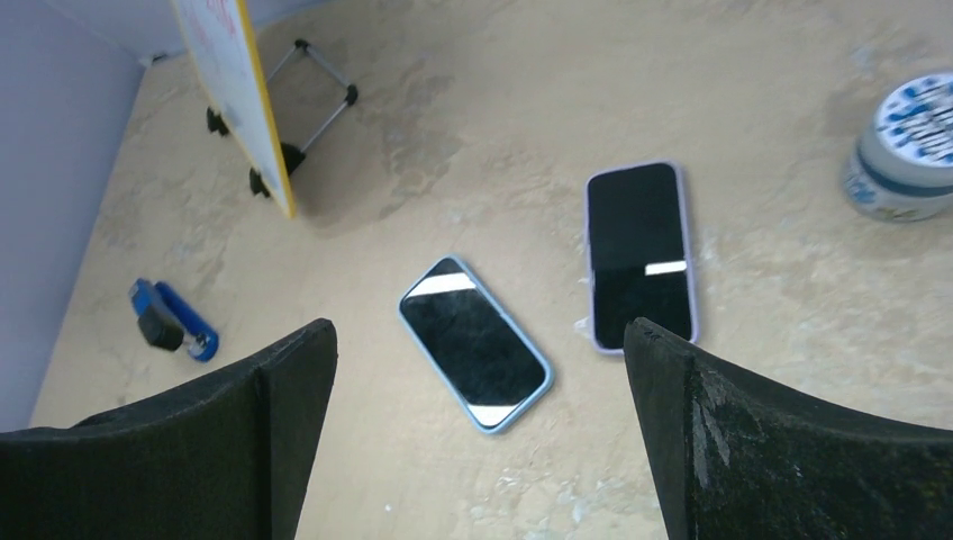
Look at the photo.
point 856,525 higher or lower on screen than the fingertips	lower
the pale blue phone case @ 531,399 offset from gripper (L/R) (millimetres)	right: 36
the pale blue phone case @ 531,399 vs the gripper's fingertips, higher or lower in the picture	lower
